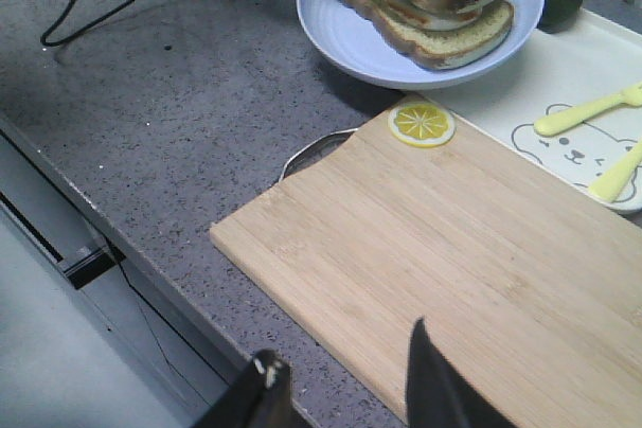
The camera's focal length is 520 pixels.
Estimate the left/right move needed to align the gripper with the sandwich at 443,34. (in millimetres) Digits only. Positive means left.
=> -94
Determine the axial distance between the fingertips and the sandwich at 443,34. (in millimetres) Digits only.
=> 431
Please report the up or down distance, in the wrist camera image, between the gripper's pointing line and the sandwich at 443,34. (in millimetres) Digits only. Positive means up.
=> 80
